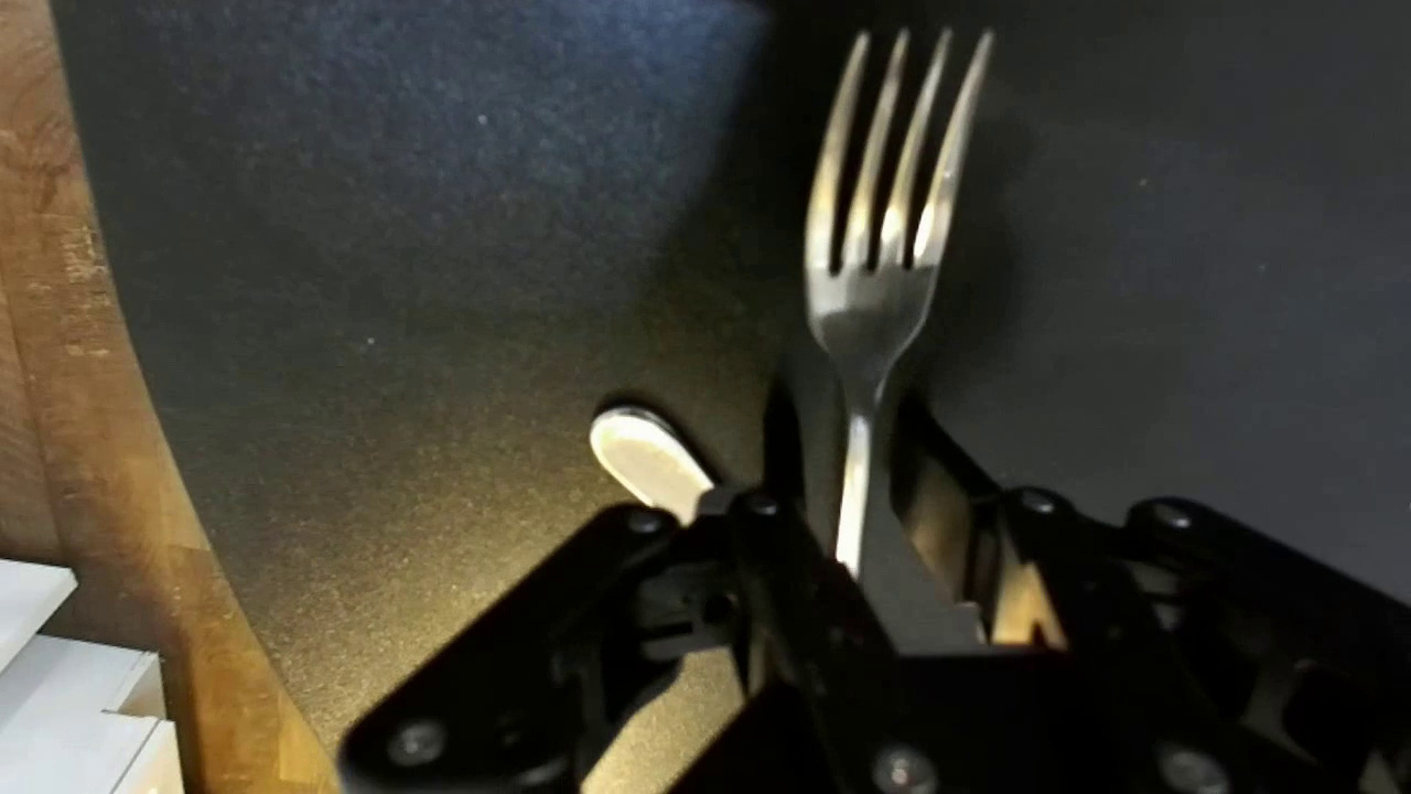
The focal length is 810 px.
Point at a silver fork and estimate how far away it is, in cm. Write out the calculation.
Pixel: (869, 299)
Edges: (804, 276), (928, 305)
Span in the image = √((928 - 804)² + (305 - 276)²) = 127 px
True span ≈ 2.3 cm
Distance from the camera = focal length · true span / span in the image = 810 · 2.3 / 127 = 14.7 cm
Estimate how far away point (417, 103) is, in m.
0.13
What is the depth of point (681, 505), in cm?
17.8
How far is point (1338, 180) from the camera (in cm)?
14.0
